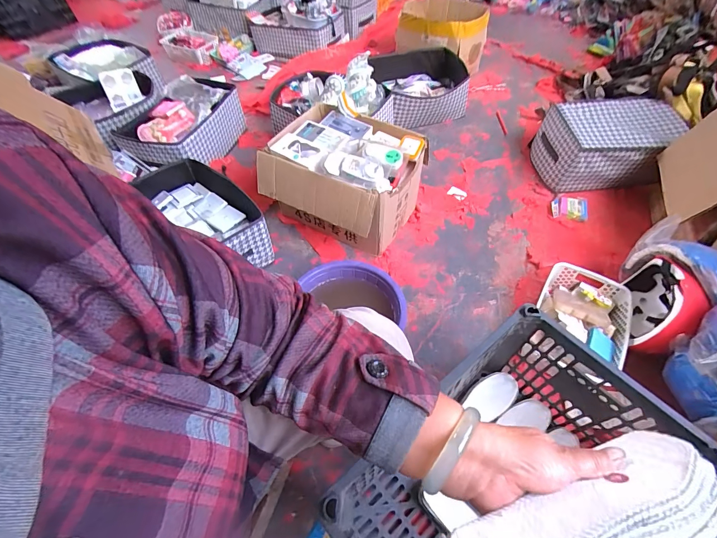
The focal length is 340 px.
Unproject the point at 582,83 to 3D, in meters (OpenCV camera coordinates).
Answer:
(1.012, -0.836, 1.536)

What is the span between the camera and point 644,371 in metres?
0.764

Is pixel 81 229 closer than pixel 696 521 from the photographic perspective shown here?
Yes

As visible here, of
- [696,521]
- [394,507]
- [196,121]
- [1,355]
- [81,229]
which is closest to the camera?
[1,355]

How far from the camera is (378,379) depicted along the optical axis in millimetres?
281

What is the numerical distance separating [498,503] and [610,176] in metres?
1.293

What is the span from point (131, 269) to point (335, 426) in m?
0.197

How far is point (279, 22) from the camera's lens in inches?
91.95

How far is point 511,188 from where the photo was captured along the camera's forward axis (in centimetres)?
126.3

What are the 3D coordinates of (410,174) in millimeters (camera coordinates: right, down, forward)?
(145, -262, 948)

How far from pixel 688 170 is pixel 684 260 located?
0.371 meters

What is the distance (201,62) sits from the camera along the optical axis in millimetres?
2136

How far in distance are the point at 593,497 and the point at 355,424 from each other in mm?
180

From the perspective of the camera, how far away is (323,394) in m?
0.285

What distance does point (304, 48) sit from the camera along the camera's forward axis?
208.2 cm

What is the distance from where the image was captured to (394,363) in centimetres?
29.3

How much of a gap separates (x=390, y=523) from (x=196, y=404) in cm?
60.3

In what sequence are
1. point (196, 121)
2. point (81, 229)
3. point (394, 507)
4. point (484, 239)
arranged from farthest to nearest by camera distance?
point (196, 121)
point (484, 239)
point (394, 507)
point (81, 229)

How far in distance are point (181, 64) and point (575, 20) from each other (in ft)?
8.051

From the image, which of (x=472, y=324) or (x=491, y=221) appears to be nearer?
(x=472, y=324)

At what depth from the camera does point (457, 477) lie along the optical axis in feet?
0.849

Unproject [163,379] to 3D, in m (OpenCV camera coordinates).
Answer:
(-0.119, 0.068, 0.208)
